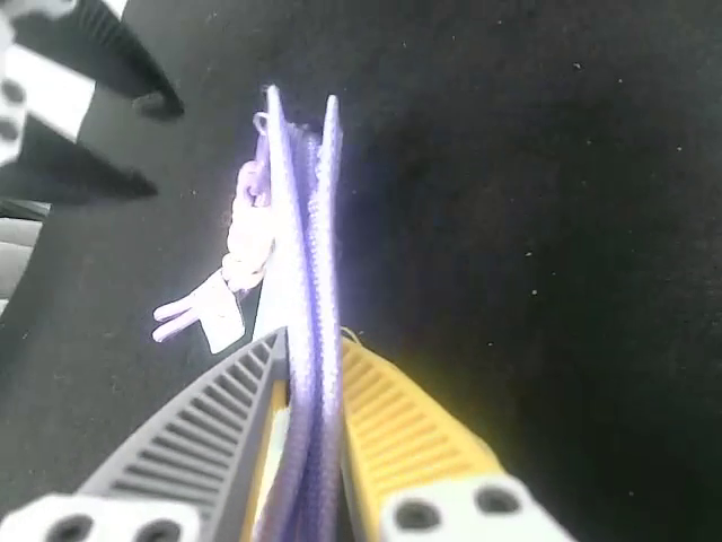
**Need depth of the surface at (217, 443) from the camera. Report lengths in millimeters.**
90

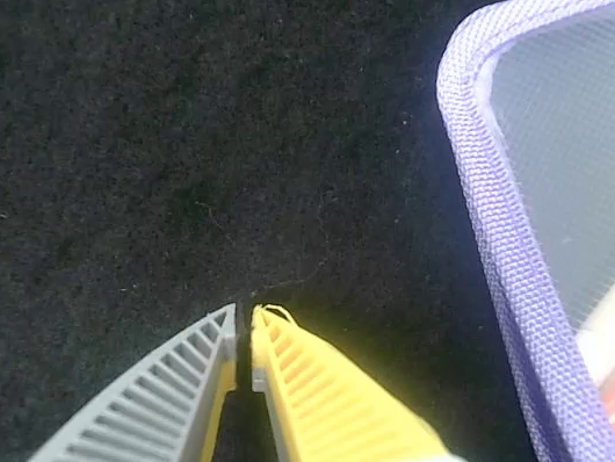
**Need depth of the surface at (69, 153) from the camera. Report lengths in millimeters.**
131

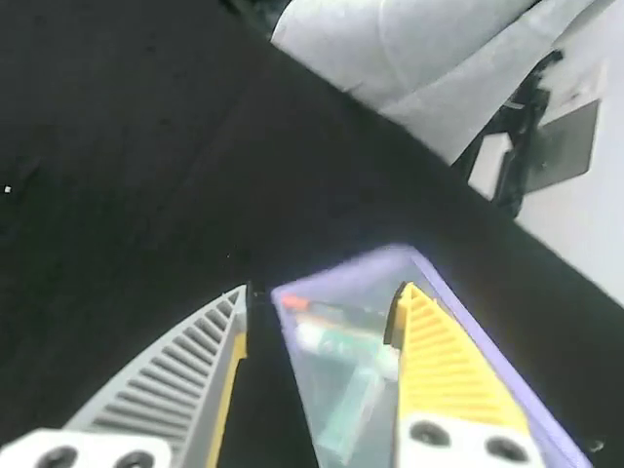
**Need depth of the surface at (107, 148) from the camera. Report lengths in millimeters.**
353

